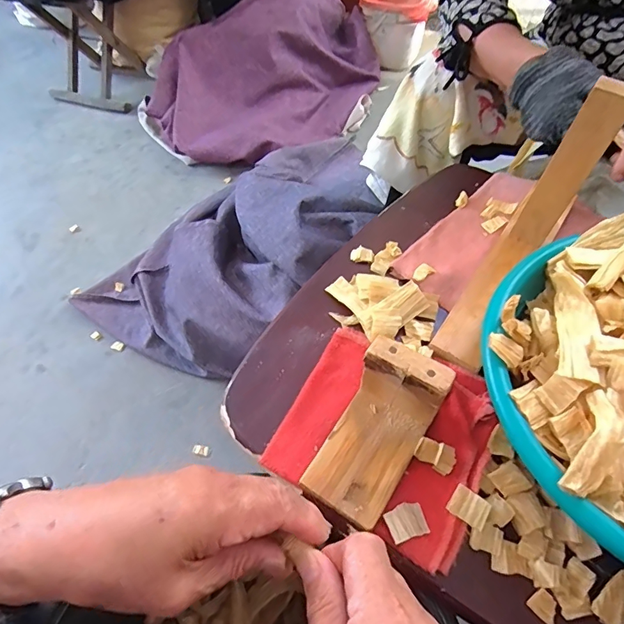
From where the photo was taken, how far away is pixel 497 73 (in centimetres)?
59.5

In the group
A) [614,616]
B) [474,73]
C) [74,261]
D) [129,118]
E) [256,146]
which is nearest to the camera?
[614,616]

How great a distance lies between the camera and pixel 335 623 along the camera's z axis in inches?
8.68

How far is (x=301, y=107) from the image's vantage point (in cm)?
134.6

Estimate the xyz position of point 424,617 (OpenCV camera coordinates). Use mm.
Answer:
(54, 146, 210)

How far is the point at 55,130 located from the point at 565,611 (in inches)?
63.94

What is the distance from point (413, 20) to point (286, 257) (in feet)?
4.014

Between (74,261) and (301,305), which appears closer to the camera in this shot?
(301,305)

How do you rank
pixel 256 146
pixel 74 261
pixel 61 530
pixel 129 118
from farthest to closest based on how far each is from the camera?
1. pixel 129 118
2. pixel 256 146
3. pixel 74 261
4. pixel 61 530

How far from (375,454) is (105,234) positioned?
3.214 feet

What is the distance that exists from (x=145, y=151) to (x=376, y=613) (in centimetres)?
134.9

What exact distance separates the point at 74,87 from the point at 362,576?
175.1cm

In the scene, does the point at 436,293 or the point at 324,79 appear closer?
the point at 436,293

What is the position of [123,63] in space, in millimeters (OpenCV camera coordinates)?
(-639, -841, 1490)

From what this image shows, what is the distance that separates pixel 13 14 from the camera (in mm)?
1744

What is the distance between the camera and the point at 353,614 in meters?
0.211

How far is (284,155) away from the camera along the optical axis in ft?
3.158

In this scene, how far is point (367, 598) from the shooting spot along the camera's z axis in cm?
21.3

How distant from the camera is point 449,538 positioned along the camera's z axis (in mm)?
310

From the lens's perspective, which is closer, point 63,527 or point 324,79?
point 63,527

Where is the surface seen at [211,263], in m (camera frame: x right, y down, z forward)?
(-0.168, -0.081, 0.737)

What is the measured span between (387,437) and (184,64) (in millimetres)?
1356

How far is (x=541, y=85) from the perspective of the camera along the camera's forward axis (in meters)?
0.491
